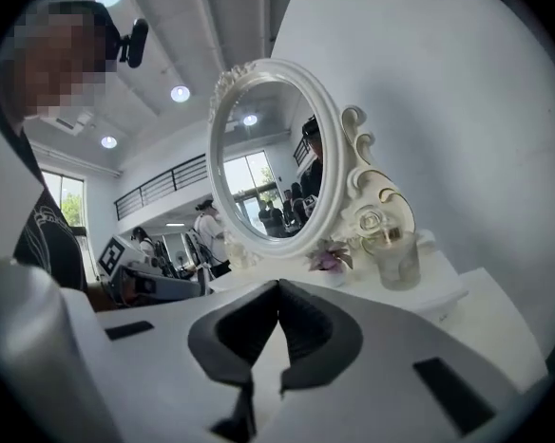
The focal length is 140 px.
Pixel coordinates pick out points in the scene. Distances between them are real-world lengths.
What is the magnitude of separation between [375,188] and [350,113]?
0.156 m

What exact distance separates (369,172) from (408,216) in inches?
4.33

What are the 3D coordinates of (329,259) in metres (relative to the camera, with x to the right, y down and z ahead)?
(0.092, 0.069, 0.245)

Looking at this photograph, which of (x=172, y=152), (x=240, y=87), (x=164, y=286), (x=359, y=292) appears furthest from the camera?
(x=172, y=152)

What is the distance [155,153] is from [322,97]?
5.549 m

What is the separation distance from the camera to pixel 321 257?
0.252m

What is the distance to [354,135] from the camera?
230mm

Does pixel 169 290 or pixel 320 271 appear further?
pixel 320 271

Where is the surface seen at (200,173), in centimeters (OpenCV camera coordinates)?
(-221.4, -137.3, 370.9)

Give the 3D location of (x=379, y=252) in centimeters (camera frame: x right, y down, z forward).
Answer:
(14.8, 4.8, 18.1)

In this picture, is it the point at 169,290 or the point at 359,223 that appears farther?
the point at 359,223

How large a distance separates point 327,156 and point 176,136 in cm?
529.9

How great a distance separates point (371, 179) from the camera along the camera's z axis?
238 mm

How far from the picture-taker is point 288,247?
1.283ft

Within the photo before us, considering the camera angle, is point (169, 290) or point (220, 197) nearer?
point (169, 290)

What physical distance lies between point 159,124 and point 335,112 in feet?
19.040

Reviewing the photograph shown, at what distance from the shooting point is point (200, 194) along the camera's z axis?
371.6 centimetres

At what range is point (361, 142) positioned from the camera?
0.740 ft

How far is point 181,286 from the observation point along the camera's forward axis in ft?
0.578

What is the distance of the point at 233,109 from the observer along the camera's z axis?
475mm

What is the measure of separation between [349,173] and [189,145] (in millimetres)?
4913

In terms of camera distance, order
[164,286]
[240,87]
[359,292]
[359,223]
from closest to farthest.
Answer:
[164,286]
[359,292]
[359,223]
[240,87]

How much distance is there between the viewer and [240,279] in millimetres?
512
